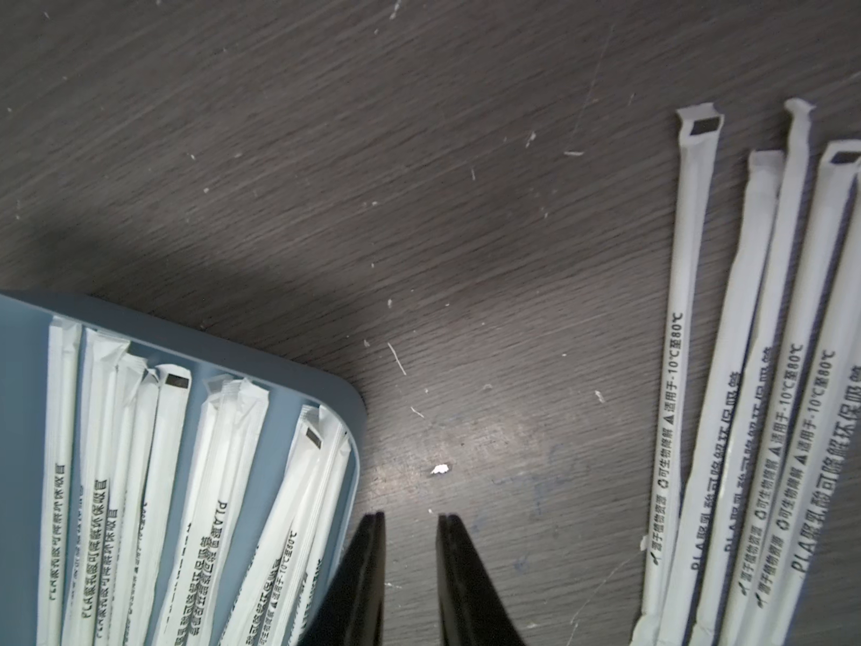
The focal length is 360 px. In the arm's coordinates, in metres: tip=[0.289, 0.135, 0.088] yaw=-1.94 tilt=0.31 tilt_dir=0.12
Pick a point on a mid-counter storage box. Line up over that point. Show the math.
Mid-counter storage box: at (0, 328)
Spot straight below the gripper: (449, 405)
Offset right in the image: about -0.201 m
Offset up in the image: about 0.036 m
Image right, in the arm's axes = (cos(yaw), sin(yaw)) = (cos(-1.94), sin(-1.94)) = (-0.361, -0.933)
Image up, in the arm's axes = (-sin(yaw), cos(yaw)) = (0.933, -0.361)
Move = offset right * image right + offset up * image up = -0.201 * (-0.361, -0.933) + 0.036 * (0.933, -0.361) = (0.106, 0.175) m
Goal = tip + move = (0.289, 0.135) + (0.106, 0.175) = (0.395, 0.310) m
Length of the move = sqrt(0.106^2 + 0.175^2) = 0.205 m
Lined up already (within 0.02 m)? 0.205 >= 0.02, so no
